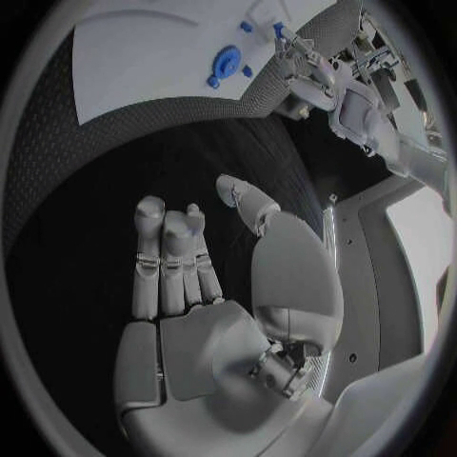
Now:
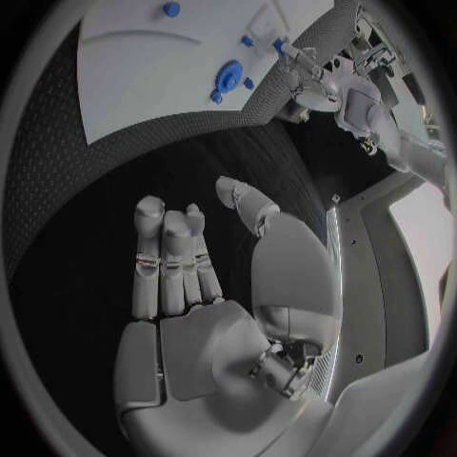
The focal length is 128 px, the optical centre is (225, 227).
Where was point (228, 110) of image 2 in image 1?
[225, 99]
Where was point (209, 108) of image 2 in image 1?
[206, 93]
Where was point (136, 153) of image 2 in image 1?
[129, 137]
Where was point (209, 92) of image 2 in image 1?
[206, 77]
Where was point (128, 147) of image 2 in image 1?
[120, 129]
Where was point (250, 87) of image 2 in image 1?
[249, 75]
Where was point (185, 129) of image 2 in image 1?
[180, 115]
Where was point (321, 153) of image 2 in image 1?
[320, 152]
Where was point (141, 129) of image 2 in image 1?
[134, 112]
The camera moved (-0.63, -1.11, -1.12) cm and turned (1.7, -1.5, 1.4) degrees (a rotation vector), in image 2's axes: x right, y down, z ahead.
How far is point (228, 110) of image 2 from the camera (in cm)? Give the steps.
Match in image 1: (225, 99)
Lens distortion: too large to triangulate
Depth ≈ 30.9 cm
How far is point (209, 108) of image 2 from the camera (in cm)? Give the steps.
Match in image 1: (206, 93)
Lens distortion: small
Corrected for the turn = (206, 93) rotated by (-1.7, 1.5, -1.4) degrees = (207, 102)
Disparity in y = 102 - 108 = -6 px, too small to triangulate
Depth ≈ 24.4 cm
